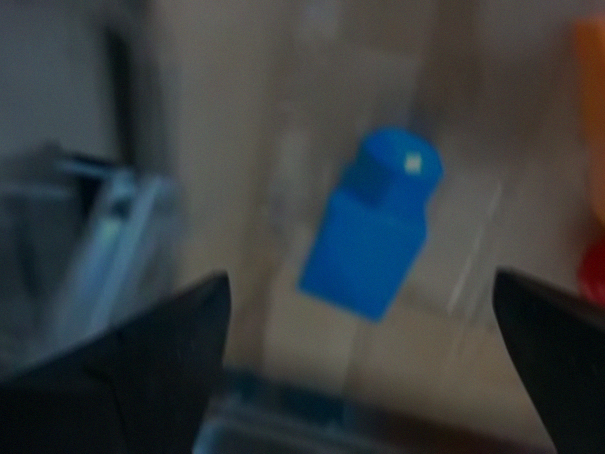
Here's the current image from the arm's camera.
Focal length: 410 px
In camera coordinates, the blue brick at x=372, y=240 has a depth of 5.0 inches.
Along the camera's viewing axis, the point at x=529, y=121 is 5.2 inches out.
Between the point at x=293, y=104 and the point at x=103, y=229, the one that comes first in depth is the point at x=293, y=104.
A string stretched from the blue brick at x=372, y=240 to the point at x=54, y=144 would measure 5.8 inches.
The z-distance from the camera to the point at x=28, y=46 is 6.5 inches.
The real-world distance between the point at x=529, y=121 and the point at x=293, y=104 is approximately 3.2 inches.
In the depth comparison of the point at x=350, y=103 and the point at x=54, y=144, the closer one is the point at x=350, y=103.
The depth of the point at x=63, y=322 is 6.9 inches.
